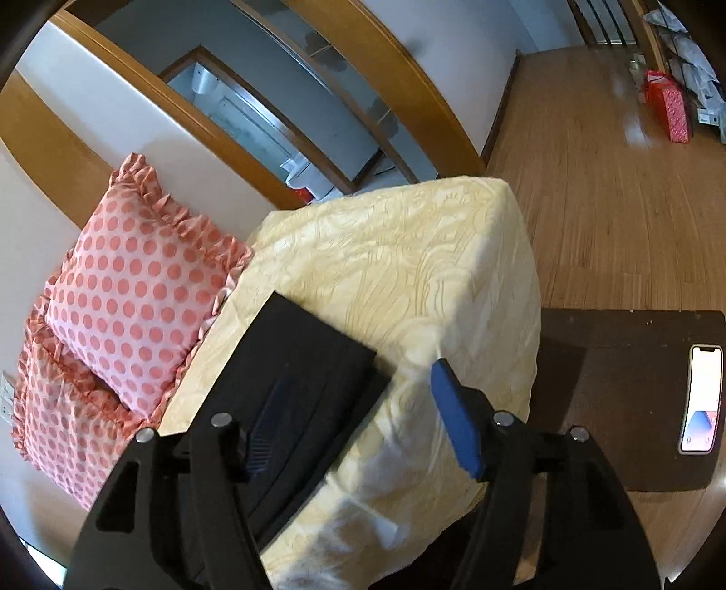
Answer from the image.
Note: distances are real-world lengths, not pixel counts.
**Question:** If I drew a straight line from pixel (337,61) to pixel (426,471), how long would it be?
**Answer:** About 1618 mm.

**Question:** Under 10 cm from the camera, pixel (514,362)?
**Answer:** No.

